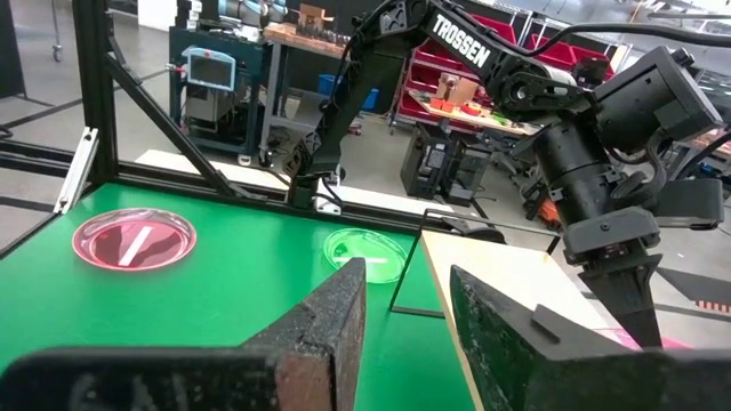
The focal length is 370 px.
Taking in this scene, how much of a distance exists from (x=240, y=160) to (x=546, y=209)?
2.44 meters

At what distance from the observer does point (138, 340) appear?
409 mm

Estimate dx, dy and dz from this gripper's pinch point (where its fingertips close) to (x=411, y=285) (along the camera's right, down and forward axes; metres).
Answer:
(0.063, 0.113, 0.513)

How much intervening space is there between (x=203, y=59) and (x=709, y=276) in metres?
4.14

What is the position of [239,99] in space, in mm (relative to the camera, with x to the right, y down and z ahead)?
(-971, -814, 2782)

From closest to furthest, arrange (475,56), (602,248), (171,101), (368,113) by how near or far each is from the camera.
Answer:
(602,248)
(475,56)
(171,101)
(368,113)

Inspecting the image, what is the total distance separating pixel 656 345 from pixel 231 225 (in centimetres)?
59.2

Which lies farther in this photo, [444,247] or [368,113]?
[368,113]

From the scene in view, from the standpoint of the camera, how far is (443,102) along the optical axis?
308.8 cm

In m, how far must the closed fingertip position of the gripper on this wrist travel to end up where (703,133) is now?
0.32

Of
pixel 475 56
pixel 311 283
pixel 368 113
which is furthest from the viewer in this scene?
pixel 368 113

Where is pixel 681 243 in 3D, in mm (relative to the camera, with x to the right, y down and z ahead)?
(2968, 341, 3470)

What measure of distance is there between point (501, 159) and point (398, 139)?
1.16 m

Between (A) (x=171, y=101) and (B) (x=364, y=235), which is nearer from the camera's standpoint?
(B) (x=364, y=235)

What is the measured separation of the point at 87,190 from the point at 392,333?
1.868 ft

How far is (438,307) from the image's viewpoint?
592 millimetres

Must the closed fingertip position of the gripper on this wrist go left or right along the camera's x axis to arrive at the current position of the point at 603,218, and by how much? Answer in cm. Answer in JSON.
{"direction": "right", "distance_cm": 16.6}

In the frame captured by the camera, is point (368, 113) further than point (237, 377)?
Yes

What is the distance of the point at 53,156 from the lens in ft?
2.21

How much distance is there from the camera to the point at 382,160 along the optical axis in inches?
138.98

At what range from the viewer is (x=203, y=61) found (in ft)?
7.63

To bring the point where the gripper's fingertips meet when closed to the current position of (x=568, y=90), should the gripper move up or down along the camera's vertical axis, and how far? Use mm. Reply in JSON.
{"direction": "up", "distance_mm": 127}

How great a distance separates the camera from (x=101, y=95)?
59.3 centimetres

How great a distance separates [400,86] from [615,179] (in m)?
4.22

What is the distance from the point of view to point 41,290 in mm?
434

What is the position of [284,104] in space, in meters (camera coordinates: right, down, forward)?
(-0.713, -0.887, 3.173)

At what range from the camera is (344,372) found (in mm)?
71
